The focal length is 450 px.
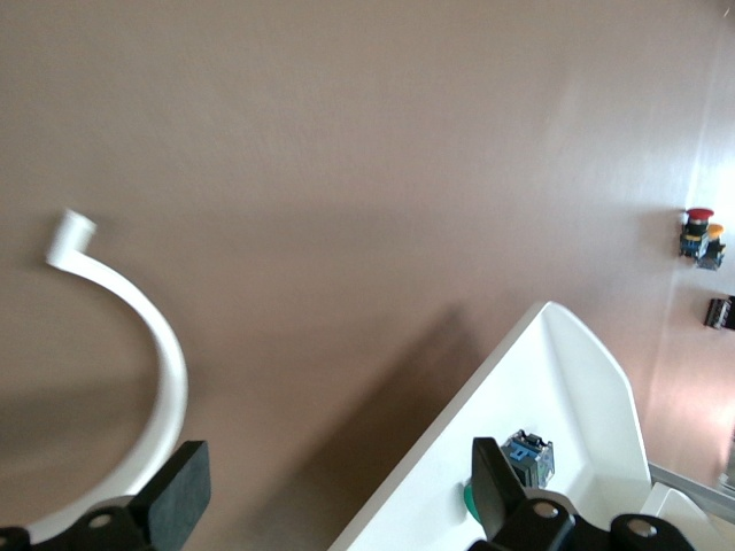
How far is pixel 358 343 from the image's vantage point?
34.2 cm

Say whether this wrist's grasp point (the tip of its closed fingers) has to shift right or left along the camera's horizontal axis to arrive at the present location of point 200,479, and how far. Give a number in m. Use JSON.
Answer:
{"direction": "left", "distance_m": 0.045}

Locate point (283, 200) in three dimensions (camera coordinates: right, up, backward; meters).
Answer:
(-0.055, 0.050, -0.280)

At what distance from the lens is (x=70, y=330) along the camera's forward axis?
22.2cm

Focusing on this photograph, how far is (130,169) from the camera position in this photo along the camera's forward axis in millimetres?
225

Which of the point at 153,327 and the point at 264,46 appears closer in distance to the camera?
the point at 153,327

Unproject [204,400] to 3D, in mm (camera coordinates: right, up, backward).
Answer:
(-103, -74, -274)

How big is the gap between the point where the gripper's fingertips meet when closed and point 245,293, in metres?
0.142

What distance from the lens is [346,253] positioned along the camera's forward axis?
318 mm

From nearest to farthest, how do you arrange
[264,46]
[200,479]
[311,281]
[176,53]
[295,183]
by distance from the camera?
1. [200,479]
2. [176,53]
3. [264,46]
4. [295,183]
5. [311,281]

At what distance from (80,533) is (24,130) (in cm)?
18.1

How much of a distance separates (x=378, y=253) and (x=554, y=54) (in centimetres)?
27.1

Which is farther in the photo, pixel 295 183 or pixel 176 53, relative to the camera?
pixel 295 183

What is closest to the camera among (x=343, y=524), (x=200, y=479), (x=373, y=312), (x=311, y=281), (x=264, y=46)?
(x=200, y=479)

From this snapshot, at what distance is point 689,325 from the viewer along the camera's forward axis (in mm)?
852

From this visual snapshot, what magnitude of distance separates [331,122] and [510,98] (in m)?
0.192

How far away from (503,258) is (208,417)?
0.982ft

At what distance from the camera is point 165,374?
24.4 cm

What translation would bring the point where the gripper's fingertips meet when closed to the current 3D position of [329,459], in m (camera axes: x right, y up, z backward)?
(-0.022, -0.078, -0.182)

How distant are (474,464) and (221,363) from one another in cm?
18.3

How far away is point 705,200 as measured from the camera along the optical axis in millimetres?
773

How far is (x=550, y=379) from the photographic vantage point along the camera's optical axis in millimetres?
390

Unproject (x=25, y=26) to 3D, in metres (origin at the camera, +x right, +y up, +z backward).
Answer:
(-0.148, 0.109, -0.190)

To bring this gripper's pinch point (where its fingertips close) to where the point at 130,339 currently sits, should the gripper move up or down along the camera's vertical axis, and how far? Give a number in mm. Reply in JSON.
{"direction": "up", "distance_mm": 30}

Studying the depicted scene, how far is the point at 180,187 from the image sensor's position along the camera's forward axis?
0.791 ft

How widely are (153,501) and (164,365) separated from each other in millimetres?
140

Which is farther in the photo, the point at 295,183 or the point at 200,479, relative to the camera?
the point at 295,183
